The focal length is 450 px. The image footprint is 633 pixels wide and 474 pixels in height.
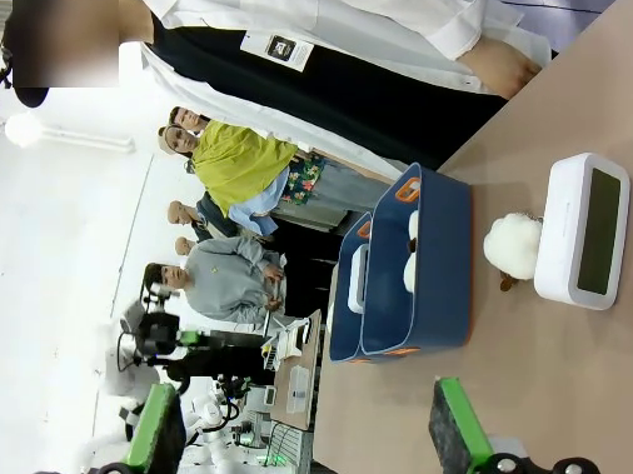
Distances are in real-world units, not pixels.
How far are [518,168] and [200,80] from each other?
1.843 ft

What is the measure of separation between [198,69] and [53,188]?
14.915ft

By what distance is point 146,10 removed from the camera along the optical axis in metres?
0.709

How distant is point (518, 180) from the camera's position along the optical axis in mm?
556

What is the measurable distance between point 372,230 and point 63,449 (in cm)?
440.1

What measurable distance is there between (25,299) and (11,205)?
106.2 centimetres

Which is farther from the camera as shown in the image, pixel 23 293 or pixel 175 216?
pixel 23 293

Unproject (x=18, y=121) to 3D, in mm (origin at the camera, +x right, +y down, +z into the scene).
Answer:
(-2410, -958, 3027)

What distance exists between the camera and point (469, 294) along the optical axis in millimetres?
614

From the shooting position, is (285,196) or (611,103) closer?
(611,103)

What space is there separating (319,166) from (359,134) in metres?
1.448

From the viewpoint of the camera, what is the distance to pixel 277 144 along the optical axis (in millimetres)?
2214

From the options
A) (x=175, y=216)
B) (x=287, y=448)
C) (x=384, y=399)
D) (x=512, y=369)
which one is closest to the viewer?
(x=512, y=369)

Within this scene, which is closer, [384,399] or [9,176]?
[384,399]

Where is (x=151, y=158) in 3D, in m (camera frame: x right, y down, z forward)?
(-1.873, -0.909, 4.890)

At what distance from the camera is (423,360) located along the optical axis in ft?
2.385

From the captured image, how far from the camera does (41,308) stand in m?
4.026

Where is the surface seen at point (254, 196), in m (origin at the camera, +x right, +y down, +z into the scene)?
(-0.325, -0.211, 2.355)

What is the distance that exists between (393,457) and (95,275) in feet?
14.234

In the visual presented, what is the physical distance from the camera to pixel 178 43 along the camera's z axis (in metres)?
0.725

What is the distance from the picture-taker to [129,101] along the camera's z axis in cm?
424.6

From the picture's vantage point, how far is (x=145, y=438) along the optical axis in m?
0.103

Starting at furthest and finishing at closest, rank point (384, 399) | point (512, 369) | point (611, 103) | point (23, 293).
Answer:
1. point (23, 293)
2. point (384, 399)
3. point (512, 369)
4. point (611, 103)
